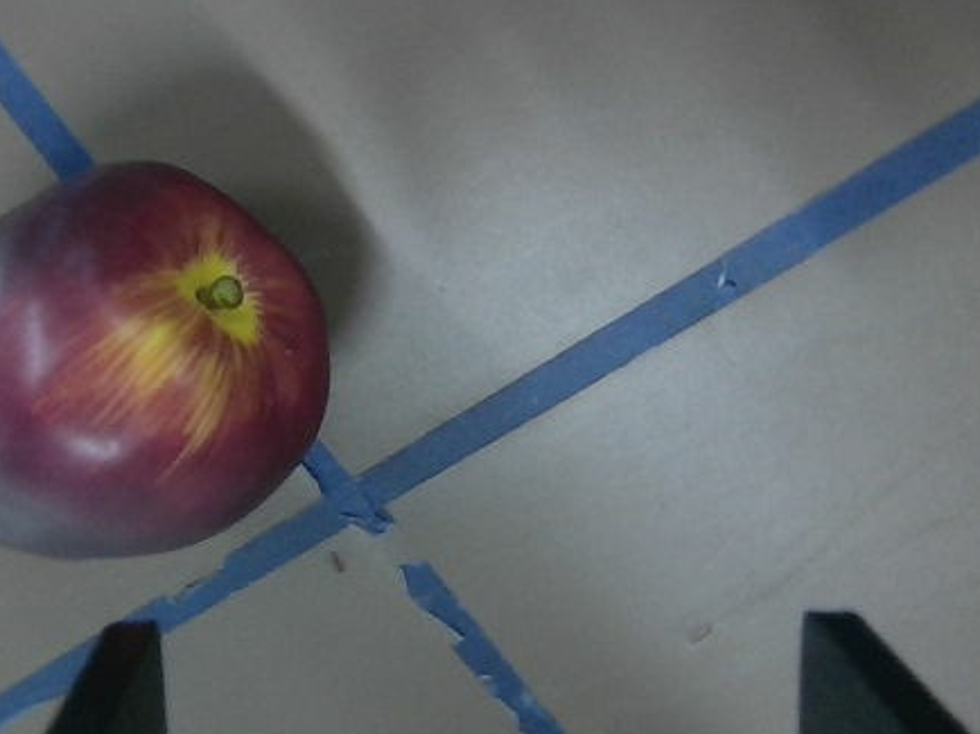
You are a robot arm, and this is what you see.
**In this wrist-cam shot, is the red apple at <118, 362> on the left or the right side of the fingers?**
left

**What is the depth value of the red apple at <118, 362>? Give it in mm. Digits only.**
177

